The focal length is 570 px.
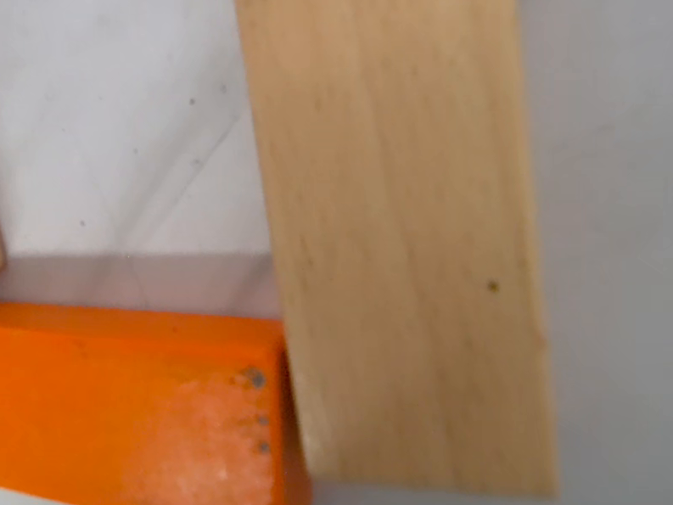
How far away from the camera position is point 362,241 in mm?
67

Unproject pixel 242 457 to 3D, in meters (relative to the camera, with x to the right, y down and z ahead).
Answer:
(-0.013, 0.026, 0.076)

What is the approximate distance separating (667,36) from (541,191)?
2.0 centimetres

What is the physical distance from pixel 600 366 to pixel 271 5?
0.189 feet

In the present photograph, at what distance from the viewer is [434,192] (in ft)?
0.211

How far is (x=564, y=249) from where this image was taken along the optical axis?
0.251 ft

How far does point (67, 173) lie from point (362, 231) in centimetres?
5.6

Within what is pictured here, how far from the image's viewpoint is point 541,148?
0.246 feet

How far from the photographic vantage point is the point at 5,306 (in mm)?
96

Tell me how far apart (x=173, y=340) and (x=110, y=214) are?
26 mm

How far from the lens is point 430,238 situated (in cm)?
6.5

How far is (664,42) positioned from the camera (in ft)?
0.231

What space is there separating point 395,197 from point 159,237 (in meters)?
0.043

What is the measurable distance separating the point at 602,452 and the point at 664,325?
0.017 m

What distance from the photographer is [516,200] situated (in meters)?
0.062

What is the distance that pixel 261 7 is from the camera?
65 millimetres

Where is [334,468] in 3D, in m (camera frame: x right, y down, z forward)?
(-0.001, 0.026, 0.073)

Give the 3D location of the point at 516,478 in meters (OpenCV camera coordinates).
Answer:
(0.019, 0.023, 0.068)

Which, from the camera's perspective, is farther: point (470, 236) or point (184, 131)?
point (184, 131)
